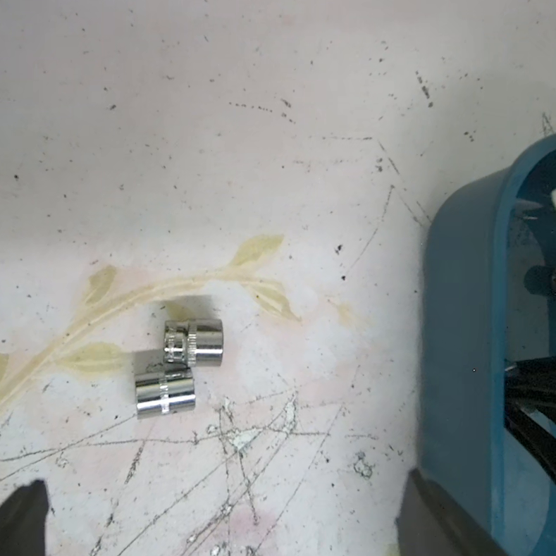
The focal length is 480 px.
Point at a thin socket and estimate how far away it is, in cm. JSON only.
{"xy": [196, 335], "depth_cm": 20.4}
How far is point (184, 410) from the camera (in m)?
0.20
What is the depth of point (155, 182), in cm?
22.3
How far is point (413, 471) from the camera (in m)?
0.24
